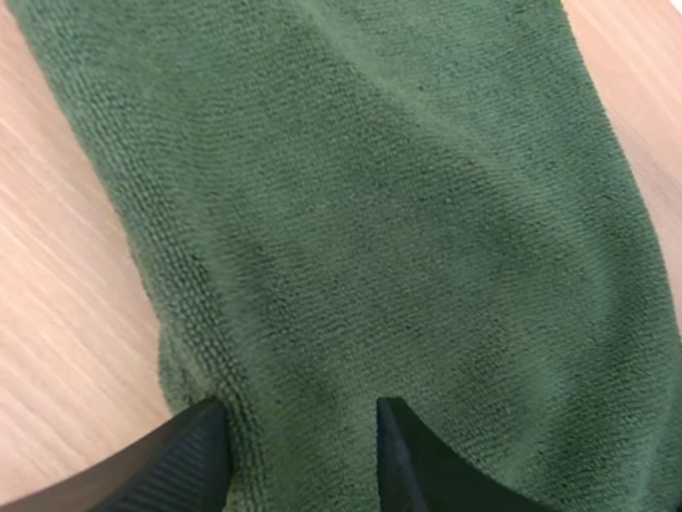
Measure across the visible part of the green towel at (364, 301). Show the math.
True span ~ 16.5 cm
Opposite edges: (161, 378), (639, 199)
Span in the image = sqrt((639 - 161)**2 + (378 - 199)**2) = 510 px
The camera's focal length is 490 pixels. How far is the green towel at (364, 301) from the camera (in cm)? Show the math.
Depth = focal length * true span / span in the image = 490 * 16.5 / 510 = 15.9 cm
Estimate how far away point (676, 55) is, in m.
0.233
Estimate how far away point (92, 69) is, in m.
0.132
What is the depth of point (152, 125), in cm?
13.3
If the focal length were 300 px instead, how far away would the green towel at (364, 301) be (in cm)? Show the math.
Depth = focal length * true span / span in the image = 300 * 16.5 / 510 = 9.7 cm
